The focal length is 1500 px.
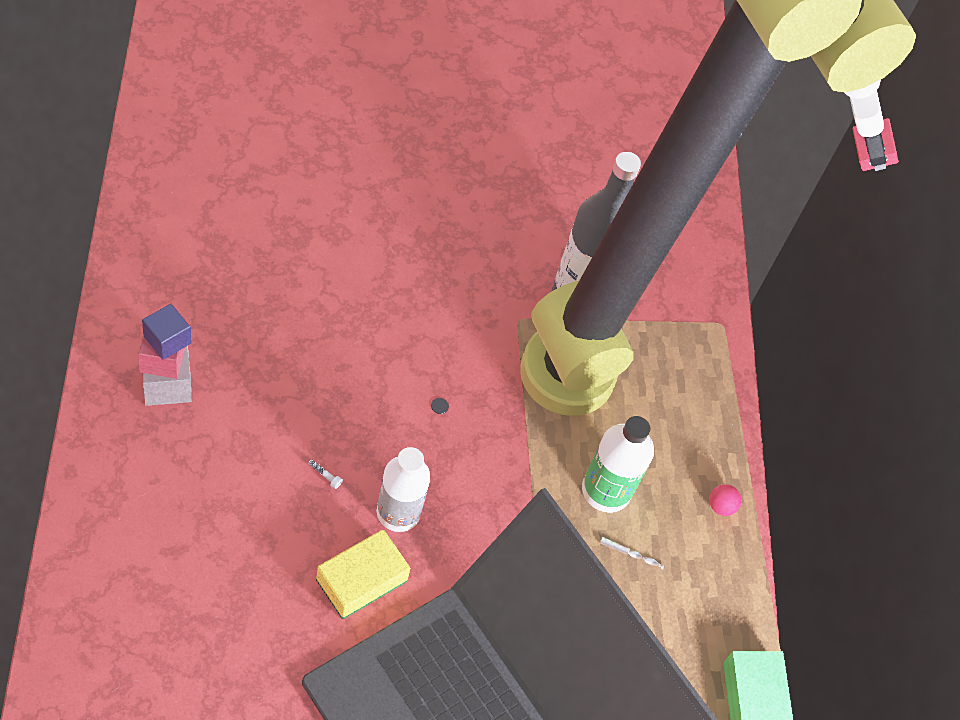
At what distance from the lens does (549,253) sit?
2071mm

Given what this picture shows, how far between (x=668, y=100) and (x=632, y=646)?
94.2 centimetres

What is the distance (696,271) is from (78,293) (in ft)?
4.752

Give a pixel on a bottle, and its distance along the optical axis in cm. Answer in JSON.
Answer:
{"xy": [618, 465], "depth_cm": 177.9}

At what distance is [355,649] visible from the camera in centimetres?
172.9

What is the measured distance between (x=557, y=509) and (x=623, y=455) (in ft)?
0.465

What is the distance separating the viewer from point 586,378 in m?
1.875

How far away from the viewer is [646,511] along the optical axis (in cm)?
188.8

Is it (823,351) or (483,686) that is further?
(823,351)

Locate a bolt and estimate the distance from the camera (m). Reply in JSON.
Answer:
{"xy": [326, 474], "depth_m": 1.838}

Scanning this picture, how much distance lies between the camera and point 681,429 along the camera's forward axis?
6.420ft

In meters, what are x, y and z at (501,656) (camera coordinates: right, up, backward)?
(0.025, -0.345, -1.748)

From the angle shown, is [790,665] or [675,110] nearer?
[675,110]

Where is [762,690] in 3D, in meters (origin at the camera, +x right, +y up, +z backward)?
(0.328, -0.384, -1.746)

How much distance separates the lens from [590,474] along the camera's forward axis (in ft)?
6.061

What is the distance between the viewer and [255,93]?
2139mm

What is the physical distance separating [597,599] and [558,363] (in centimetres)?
33.5

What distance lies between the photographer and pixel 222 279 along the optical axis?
1.972 meters

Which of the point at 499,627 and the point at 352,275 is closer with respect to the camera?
the point at 499,627
